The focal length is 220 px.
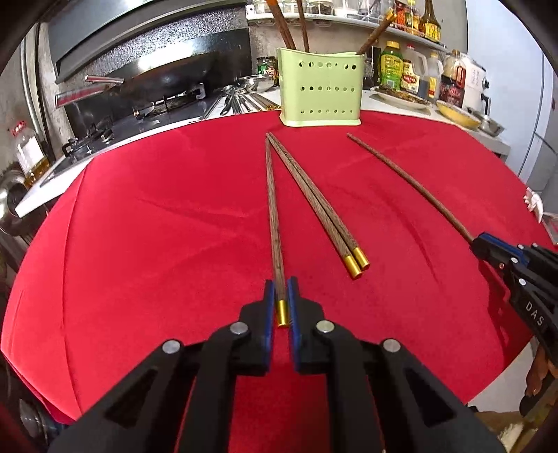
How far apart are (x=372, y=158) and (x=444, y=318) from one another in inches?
8.15

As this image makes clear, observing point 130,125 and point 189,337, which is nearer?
point 189,337

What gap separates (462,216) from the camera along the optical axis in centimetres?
16.9

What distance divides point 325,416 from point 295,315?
63 mm

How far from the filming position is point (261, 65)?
587 millimetres

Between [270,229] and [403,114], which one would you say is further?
[403,114]

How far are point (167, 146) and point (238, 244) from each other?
0.272 metres

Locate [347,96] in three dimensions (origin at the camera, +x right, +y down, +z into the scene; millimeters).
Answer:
(114, -227, 287)

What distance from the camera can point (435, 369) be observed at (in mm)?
86

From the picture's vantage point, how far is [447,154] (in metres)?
0.267

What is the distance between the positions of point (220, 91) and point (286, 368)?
80.9 cm

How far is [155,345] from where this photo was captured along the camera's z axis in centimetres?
10.9

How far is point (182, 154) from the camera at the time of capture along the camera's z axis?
280mm

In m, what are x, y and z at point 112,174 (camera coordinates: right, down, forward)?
(-0.283, -0.103, 0.276)

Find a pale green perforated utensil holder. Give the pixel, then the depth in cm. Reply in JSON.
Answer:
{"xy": [320, 91], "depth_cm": 27.9}

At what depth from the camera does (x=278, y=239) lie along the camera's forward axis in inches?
6.27

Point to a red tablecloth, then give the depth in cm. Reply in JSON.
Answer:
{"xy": [157, 244], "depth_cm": 16.6}

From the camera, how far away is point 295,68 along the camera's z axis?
246 mm

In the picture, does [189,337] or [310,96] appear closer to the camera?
[189,337]
